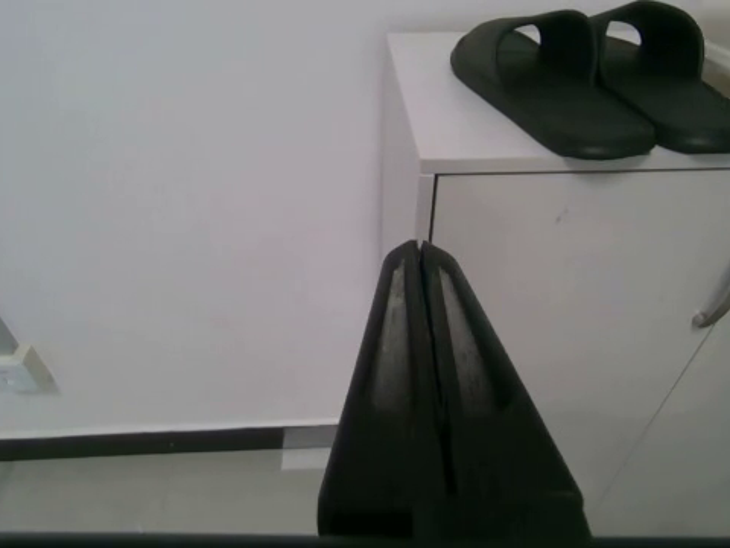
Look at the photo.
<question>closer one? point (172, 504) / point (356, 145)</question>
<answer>point (356, 145)</answer>
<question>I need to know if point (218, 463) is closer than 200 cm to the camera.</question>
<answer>yep</answer>
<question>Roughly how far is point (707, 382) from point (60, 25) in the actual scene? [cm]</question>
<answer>64.4 cm</answer>
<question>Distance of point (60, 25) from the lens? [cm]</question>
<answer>44.3 cm</answer>
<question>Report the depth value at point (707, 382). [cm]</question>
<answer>41.2 cm</answer>
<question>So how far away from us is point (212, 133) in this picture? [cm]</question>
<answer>50.8 cm</answer>
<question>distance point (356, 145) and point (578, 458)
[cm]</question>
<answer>38.7 cm</answer>
